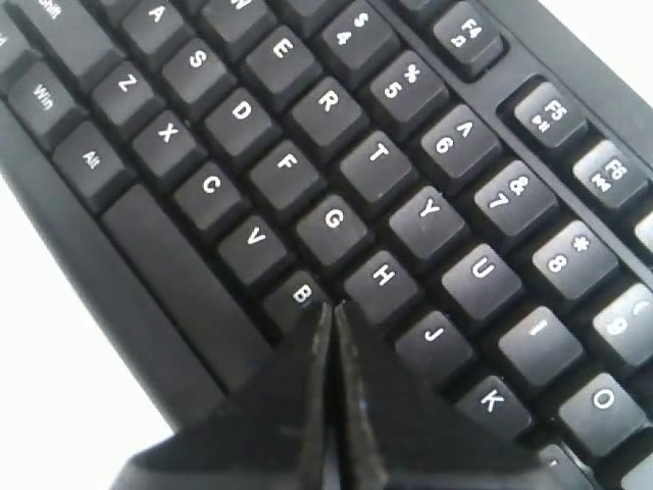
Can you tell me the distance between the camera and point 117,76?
0.461ft

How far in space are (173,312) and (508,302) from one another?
0.279ft

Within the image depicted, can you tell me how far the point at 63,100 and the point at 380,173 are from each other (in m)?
0.092

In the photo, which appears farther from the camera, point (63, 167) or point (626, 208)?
point (63, 167)

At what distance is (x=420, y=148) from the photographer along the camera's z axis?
0.125 m

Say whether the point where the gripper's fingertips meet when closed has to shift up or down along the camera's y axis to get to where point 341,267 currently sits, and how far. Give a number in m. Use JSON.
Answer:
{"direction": "up", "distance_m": 0.023}

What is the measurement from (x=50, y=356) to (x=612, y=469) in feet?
0.510

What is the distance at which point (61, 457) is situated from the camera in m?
0.153

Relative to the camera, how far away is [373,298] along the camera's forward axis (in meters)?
0.123

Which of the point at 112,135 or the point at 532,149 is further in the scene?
the point at 112,135

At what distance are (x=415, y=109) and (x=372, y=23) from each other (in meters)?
0.025

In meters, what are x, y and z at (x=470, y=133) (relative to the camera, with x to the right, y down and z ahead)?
(0.035, -0.022, 0.122)

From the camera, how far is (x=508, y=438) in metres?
0.116

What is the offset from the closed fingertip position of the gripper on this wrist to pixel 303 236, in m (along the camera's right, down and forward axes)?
(-0.007, -0.031, 0.007)

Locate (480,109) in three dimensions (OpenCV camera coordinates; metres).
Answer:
(0.038, -0.028, 0.125)

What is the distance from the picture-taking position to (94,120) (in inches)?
5.61

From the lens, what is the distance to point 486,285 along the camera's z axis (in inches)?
4.68

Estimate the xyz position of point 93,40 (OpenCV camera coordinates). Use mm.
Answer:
(-65, -52, 142)

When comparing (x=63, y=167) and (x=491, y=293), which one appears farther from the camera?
(x=63, y=167)

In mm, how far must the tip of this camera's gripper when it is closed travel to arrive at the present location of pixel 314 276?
22

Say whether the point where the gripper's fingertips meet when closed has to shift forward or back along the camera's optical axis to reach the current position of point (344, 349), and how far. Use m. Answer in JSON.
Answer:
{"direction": "back", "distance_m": 0.028}

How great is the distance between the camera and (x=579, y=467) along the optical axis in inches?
4.48

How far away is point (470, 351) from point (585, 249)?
3.5 centimetres

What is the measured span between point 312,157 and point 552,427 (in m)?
0.085

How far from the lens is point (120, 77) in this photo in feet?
0.461
